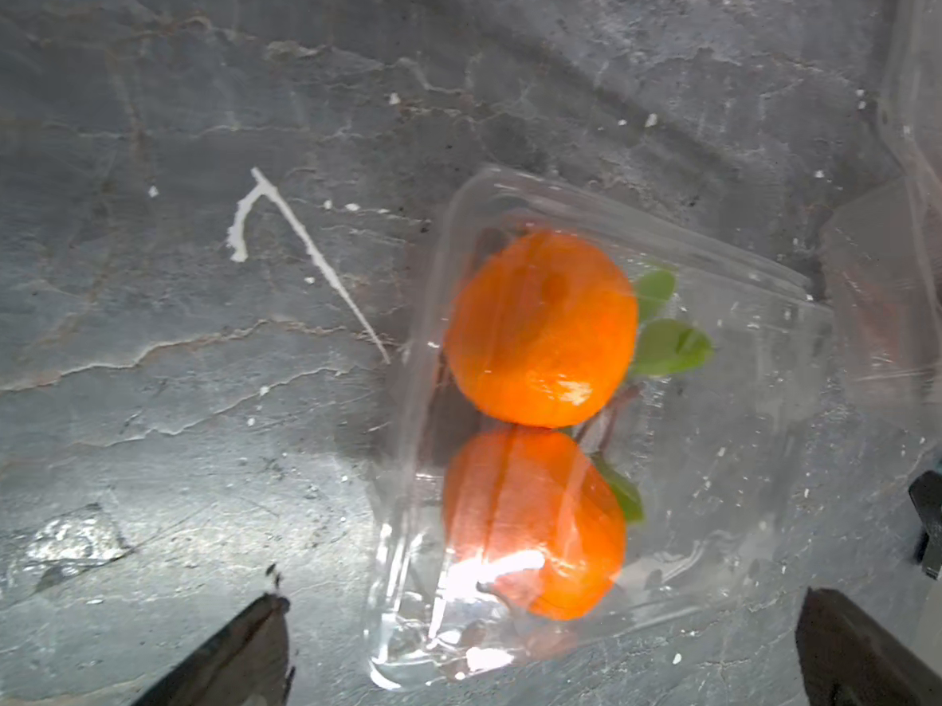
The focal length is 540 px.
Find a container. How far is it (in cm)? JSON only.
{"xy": [697, 436], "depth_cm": 29.9}
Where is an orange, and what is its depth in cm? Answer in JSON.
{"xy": [543, 319], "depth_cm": 15.2}
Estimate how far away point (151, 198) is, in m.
0.141
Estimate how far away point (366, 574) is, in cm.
20.1
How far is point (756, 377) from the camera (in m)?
0.318
